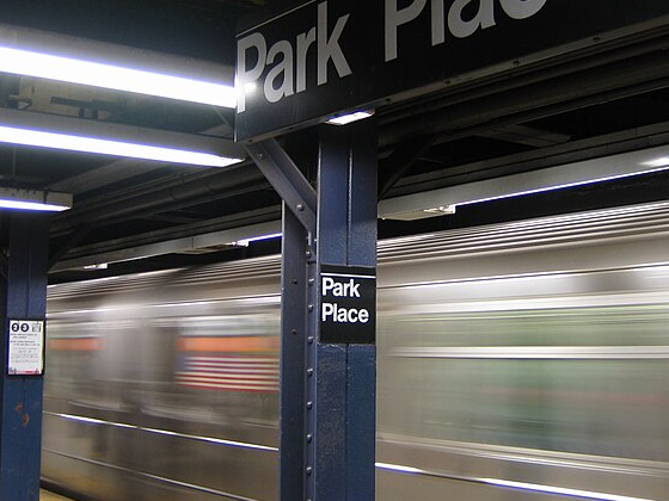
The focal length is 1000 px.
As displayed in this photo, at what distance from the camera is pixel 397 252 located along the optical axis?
6033mm

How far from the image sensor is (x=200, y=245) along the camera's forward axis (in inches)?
311

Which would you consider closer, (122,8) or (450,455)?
(122,8)

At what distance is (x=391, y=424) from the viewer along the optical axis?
591 centimetres

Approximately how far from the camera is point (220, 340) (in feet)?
25.4

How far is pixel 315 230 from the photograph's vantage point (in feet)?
11.2

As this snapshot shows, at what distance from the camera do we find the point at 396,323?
592 cm

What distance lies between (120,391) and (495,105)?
6.44 m

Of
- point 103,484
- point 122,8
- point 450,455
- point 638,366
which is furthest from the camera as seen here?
point 103,484

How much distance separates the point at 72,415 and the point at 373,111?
27.9 ft

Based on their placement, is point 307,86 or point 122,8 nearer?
point 307,86

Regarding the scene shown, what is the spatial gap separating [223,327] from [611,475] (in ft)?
12.6

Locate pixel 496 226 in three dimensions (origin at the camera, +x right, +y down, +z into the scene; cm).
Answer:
(92, -14, 561)

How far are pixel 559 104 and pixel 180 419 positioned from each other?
522cm

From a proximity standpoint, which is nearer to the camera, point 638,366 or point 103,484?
point 638,366

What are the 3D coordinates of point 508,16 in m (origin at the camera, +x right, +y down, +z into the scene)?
(0.39, -0.53, 2.21)

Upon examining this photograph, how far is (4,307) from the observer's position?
806 cm

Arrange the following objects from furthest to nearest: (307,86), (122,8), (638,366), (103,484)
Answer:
(103,484) → (638,366) → (122,8) → (307,86)

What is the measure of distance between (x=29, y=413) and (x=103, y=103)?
3.24 metres

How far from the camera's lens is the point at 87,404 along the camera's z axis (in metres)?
10.2

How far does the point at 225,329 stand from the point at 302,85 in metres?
4.90

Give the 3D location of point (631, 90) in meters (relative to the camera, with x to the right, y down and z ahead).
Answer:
(1.13, -0.61, 3.74)

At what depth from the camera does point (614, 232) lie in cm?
476
